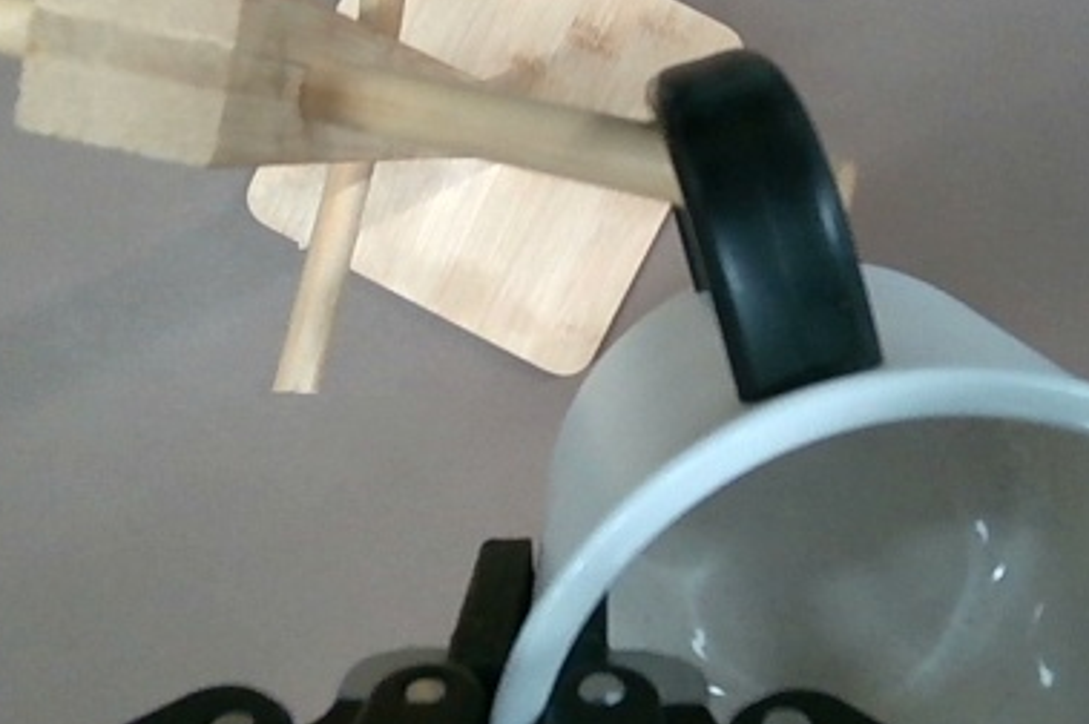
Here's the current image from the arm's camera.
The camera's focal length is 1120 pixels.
Query: What would you say the width of the handle at pixel column 762, row 222 is, in mm? No need to be exact.
Result: I'd put it at 17 millimetres.
Query: Judging from the image, how far is the cup at pixel column 929, row 527 from the handle at pixel column 762, row 222, in mm? No need to be exact.
Result: I get 99 millimetres.
Query: How far does the handle at pixel column 762, row 222 extend at its longest, in mm? No need to be exact.
Result: 39 millimetres or so.
